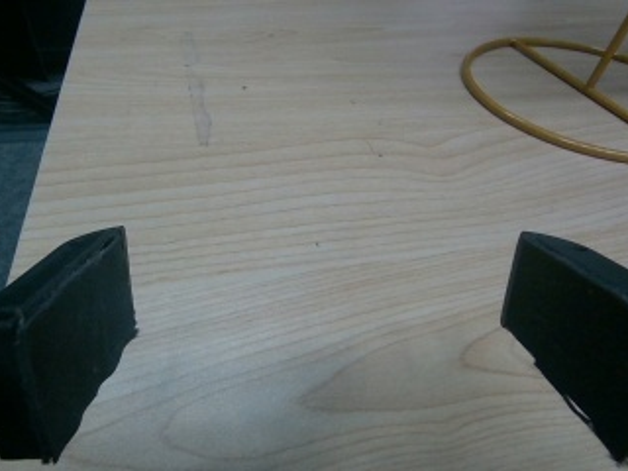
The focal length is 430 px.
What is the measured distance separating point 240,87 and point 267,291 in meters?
0.160

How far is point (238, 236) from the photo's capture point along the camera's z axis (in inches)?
6.99

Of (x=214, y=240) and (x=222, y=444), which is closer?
(x=222, y=444)

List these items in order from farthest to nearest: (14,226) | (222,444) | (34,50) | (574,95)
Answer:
(34,50) > (14,226) > (574,95) > (222,444)

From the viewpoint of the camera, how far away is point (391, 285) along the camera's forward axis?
0.168 meters

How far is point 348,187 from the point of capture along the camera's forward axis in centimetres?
20.8

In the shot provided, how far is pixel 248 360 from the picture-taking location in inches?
5.49

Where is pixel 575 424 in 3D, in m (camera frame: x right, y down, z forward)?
(0.081, 0.059, 0.138)

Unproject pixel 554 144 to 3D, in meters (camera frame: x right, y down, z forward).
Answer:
(0.136, -0.052, 0.254)

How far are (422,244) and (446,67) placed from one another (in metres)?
0.184

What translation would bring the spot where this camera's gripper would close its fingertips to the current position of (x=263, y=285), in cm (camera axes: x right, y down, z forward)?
(-1.9, 1.1, 4.7)

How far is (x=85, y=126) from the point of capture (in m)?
0.222

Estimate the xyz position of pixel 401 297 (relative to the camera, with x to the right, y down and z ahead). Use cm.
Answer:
(3.3, 2.3, 16.5)

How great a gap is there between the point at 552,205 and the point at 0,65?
1495mm

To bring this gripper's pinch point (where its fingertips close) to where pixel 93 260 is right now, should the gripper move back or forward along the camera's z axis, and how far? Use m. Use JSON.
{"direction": "back", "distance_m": 0.039}

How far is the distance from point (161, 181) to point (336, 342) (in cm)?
11.2

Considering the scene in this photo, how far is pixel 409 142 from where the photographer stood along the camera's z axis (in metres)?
0.240

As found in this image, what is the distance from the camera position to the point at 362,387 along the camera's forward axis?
13.8cm

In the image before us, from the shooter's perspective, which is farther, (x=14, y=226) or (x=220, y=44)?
(x=14, y=226)

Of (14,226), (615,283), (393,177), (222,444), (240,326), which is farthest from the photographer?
(14,226)

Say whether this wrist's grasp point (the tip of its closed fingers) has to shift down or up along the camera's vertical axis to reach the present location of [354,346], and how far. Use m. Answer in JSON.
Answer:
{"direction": "down", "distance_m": 0.031}

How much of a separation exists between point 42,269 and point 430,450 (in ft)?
0.375

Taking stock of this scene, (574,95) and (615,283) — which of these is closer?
(615,283)

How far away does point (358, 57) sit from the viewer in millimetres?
312

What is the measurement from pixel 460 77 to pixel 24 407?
1.030 ft

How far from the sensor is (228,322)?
14.8 centimetres

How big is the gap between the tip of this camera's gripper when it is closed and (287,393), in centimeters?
4.7
